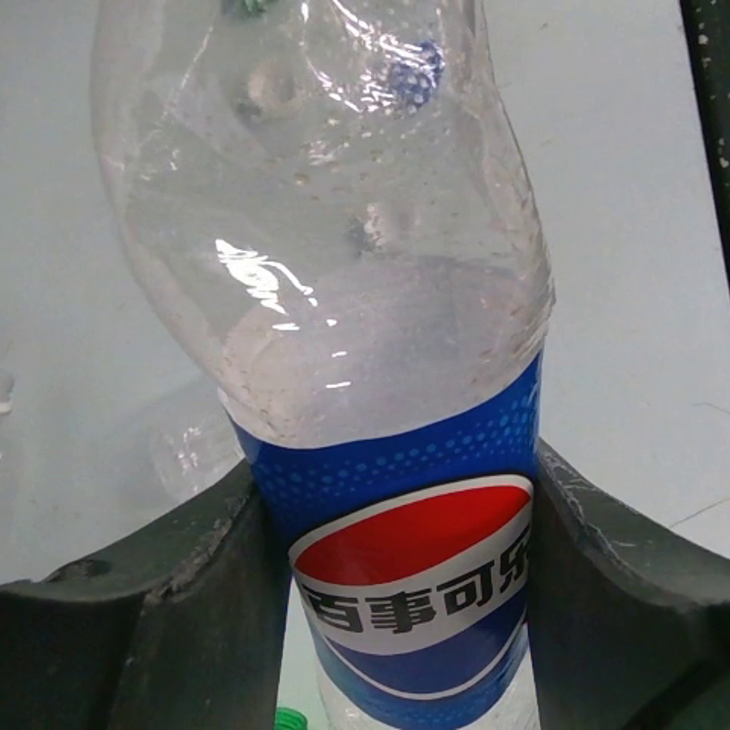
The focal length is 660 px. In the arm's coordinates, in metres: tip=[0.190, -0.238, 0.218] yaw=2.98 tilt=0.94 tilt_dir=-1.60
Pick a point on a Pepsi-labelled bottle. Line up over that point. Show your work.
Pepsi-labelled bottle: at (321, 297)
Going straight down, the gripper lands at: (411, 444)
Offset right in the image ≈ 0.001 m
Offset up in the image ≈ 0.024 m
Image right, in the arm's axes = (cos(yaw), sin(yaw)) = (cos(2.98), sin(2.98)) = (-0.987, 0.161)
Image up, in the arm's axes = (-sin(yaw), cos(yaw)) = (-0.161, -0.987)
Move = offset right × image right + offset up × image up = 0.001 × (-0.987, 0.161) + 0.024 × (-0.161, -0.987) = (-0.005, -0.024) m
Goal = tip + move = (0.190, -0.238) + (-0.005, -0.024) = (0.185, -0.262) m
Distance to move = √((-0.005)² + (-0.024)²) = 0.025 m
Lined up already (within 0.02 m)? 0.025 ≥ 0.02, so no
